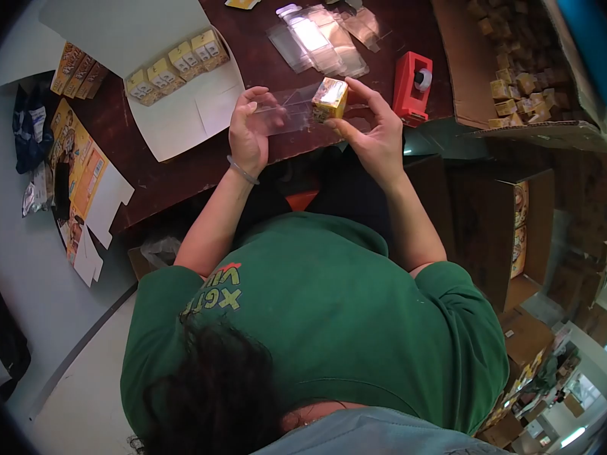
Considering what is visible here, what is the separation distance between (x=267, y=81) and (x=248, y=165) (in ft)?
0.690

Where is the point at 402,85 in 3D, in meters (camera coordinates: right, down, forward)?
(0.190, -0.276, 0.363)

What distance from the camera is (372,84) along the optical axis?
396 mm

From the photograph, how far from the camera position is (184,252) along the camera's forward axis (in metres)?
0.358

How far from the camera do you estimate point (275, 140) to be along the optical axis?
0.417 m

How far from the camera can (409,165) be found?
0.622 m

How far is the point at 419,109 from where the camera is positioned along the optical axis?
36.4cm

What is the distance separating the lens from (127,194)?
420 millimetres

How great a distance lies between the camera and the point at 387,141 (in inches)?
10.26

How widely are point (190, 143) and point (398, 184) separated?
37.3 centimetres

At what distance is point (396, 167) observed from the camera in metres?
0.278

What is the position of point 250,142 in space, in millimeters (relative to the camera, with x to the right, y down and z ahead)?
(-74, -117, 303)

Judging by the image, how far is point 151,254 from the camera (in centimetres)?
65.4

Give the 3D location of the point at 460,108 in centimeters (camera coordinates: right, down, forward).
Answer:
(35.9, -27.4, 39.4)
